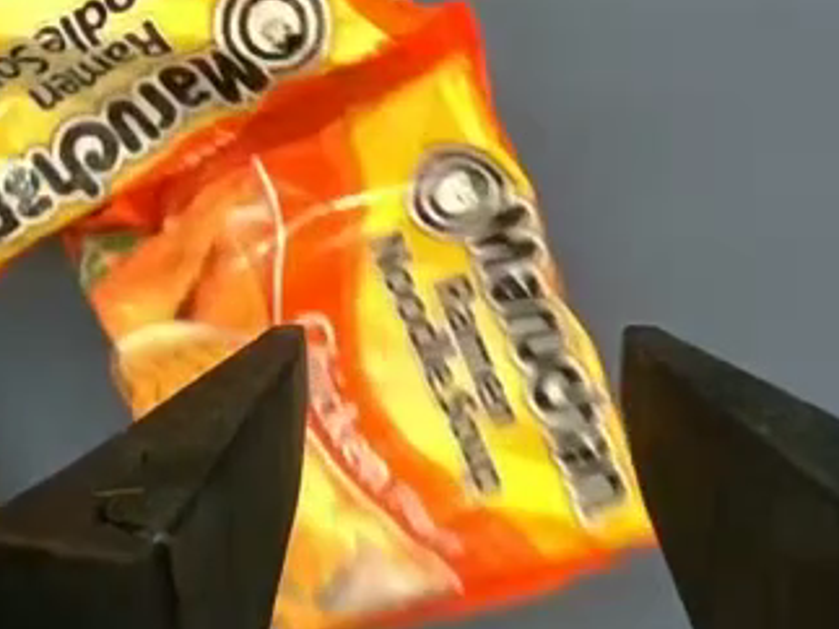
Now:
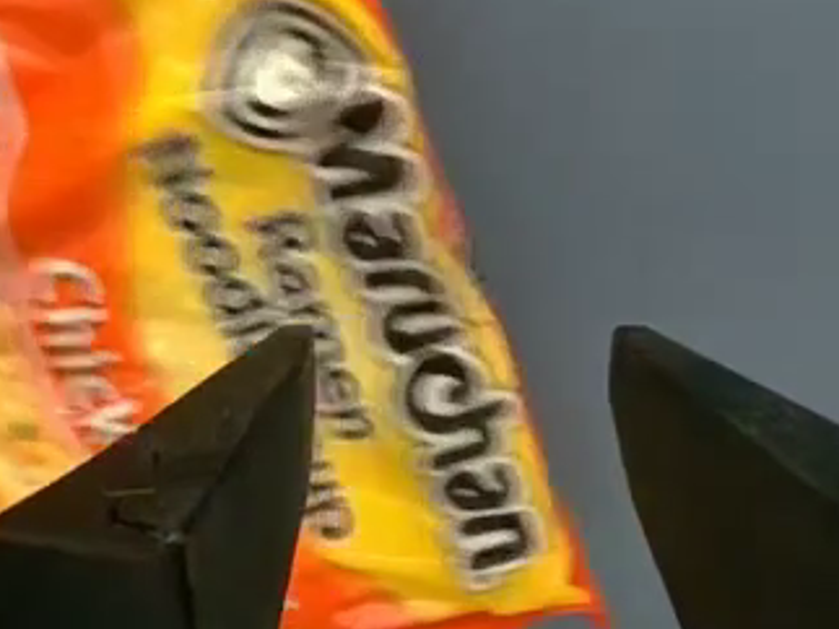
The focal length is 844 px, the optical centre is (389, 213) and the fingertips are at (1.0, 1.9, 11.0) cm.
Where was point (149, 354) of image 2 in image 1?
[368, 375]
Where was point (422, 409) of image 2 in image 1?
[546, 402]
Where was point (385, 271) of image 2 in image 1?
[519, 312]
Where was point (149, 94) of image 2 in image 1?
[370, 209]
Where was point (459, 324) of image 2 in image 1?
[568, 345]
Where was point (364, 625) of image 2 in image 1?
[509, 560]
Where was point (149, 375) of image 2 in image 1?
[367, 389]
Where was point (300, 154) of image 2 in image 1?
[464, 241]
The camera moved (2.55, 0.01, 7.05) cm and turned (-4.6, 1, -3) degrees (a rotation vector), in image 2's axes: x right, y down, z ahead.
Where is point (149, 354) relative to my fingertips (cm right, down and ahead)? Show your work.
In image 1: (368, 375)
Lens distortion: small
Corrected for the turn = (368, 375) rotated by (4.6, -1, 3) degrees = (347, 304)
Disparity in x = 347 - 149 = 198 px
Pixels from centre = 347 - 389 = -42 px
Depth = (focal length * move right - pixels from centre * move ahead) / disparity = (844 * 2.55 - (-42) * 7.05) / 198 = (2152.2 - (-296.1)) / 198 = 2448.3 / 198 = 12.4 cm
Right of the camera = (x - centre x) * depth / focal length = (149 - 389) * 12.4 / 844 = -3.5 cm
Down from the camera = (y - centre y) * depth / focal length = (354 - 213) * 12.4 / 844 = 2.1 cm
From the fingertips = (right, down, depth) - fingertips = (-3.5, 2.1, 12.4) - (1.0, 1.9, 11.0) = (-4.5, 0.2, 1.4) cm
Would the fingertips close on that exact spot? maybe
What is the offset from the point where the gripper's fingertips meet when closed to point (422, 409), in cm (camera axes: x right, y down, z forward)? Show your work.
In image 1: (546, 402)
Lens distortion: small
Corrected for the turn = (546, 402) rotated by (4.6, -1, 3) degrees = (520, 339)
Disparity in x = 520 - 422 = 98 px
Pixels from centre = 520 - 389 = 131 px
Depth = (focal length * move right - pixels from centre * move ahead) / disparity = (844 * 2.55 - 131 * 7.05) / 98 = (2152.2 - 923.55) / 98 = 1228.65 / 98 = 12.5 cm
Right of the camera = (x - centre x) * depth / focal length = (422 - 389) * 12.5 / 844 = 0.5 cm
Down from the camera = (y - centre y) * depth / focal length = (409 - 213) * 12.5 / 844 = 2.9 cm
From the fingertips = (right, down, depth) - fingertips = (0.5, 2.9, 12.5) - (1.0, 1.9, 11.0) = (-0.5, 1.0, 1.5) cm
Would the fingertips close on that exact spot? maybe
